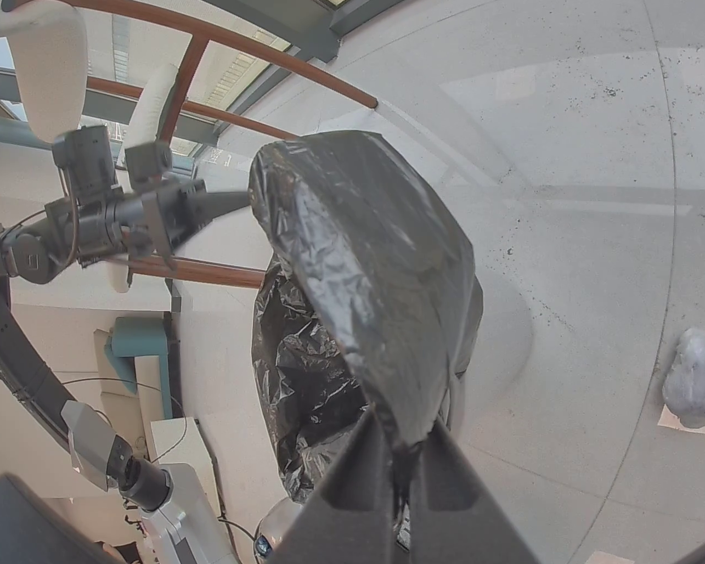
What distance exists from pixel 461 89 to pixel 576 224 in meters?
0.316

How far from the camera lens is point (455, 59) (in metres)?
0.417

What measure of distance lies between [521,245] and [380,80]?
51.5cm

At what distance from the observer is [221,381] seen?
1.407m

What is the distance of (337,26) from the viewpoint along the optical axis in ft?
2.198

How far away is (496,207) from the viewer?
0.370 meters

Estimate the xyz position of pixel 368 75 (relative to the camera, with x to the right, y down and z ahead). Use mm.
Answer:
(22, -511, 603)

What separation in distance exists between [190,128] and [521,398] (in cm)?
228.5

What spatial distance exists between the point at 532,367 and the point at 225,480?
1920 millimetres

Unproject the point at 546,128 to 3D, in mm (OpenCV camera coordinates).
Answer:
(269, -217, 305)

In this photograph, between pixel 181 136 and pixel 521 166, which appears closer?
pixel 521 166

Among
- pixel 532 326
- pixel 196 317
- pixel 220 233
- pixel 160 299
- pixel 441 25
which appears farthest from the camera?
pixel 160 299

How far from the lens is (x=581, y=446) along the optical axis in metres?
0.266

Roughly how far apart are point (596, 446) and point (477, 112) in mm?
532

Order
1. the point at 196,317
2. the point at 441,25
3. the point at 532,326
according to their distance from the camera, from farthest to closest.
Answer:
the point at 196,317 > the point at 441,25 > the point at 532,326

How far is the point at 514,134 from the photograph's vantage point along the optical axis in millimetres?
342

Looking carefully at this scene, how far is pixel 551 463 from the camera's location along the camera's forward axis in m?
0.294

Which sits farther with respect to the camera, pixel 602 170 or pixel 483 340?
pixel 483 340

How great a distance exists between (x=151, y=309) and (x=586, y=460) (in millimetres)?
3056

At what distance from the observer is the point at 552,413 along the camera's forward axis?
0.301 meters

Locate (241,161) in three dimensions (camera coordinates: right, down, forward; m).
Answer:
(-0.554, -0.567, 1.287)

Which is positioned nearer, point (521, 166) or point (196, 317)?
point (521, 166)

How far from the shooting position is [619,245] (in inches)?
9.54
